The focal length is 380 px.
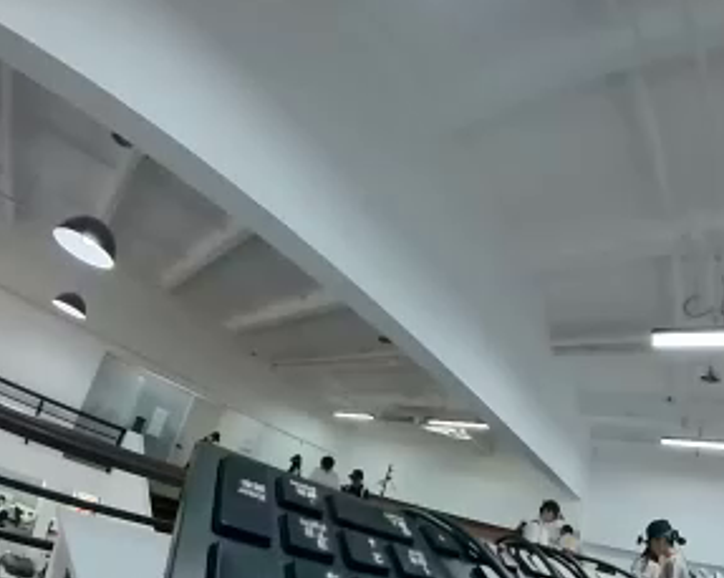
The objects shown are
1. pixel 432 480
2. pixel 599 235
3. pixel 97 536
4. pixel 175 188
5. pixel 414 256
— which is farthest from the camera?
pixel 432 480

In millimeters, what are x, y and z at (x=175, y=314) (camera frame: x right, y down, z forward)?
(-3415, 337, 6671)

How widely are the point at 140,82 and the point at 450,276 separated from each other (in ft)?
7.322

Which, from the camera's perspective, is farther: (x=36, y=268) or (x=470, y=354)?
(x=36, y=268)

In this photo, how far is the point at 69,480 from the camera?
438.2 cm

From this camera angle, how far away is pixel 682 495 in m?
4.439

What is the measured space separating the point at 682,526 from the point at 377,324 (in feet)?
20.416

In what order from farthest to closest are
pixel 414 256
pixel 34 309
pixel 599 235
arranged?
pixel 34 309, pixel 599 235, pixel 414 256

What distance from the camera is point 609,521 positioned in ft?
15.728

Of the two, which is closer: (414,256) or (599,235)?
(414,256)

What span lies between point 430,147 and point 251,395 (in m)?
6.043

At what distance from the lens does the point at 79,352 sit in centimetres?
558.7

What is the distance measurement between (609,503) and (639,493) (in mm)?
541

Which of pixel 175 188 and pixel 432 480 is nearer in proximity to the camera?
pixel 175 188

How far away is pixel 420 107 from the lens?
111.39 inches

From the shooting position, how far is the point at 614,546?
14.753 ft

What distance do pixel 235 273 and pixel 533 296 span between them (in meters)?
4.188

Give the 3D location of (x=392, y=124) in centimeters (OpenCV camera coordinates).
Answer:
(20.0, -111.1, 262.4)

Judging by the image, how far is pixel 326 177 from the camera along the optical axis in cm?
205.4

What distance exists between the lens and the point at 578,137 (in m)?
2.720

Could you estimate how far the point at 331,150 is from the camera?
212.9 cm

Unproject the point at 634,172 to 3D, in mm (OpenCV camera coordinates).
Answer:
(2088, -1020, 2726)

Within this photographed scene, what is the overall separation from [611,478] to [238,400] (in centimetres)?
708.4
